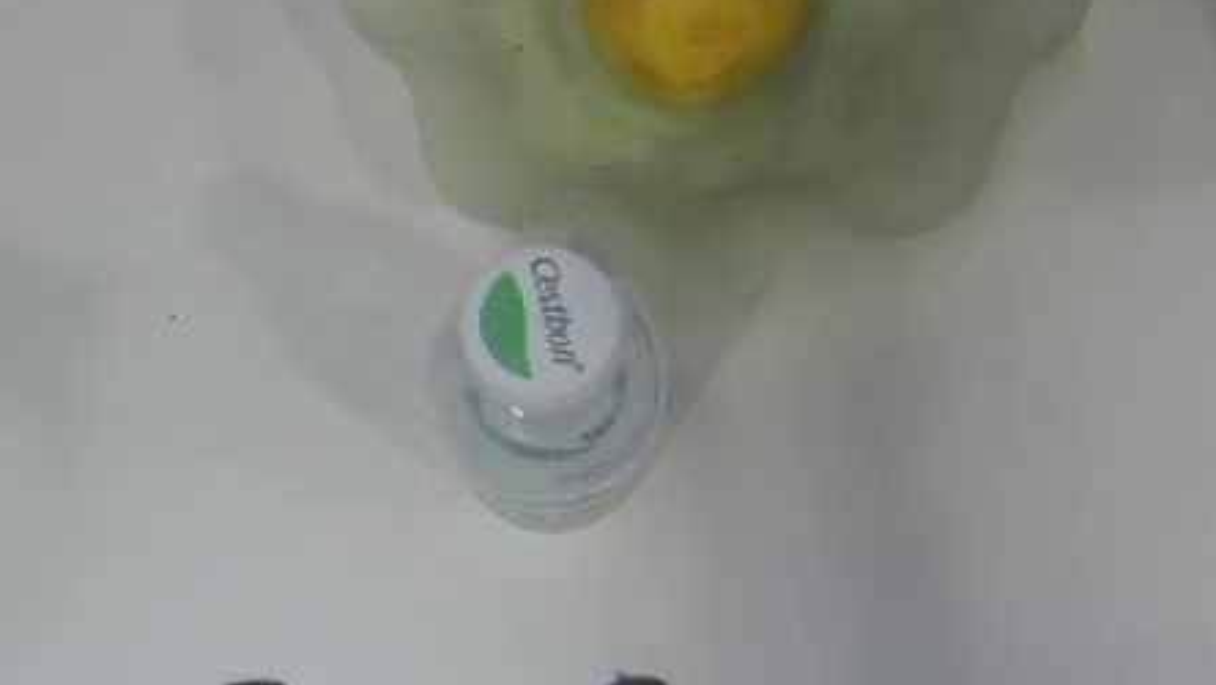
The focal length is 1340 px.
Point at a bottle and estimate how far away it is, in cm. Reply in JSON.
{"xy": [551, 379], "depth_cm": 26.1}
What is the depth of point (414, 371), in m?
0.45
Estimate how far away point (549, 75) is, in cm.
45.6
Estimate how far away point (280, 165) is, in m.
0.46
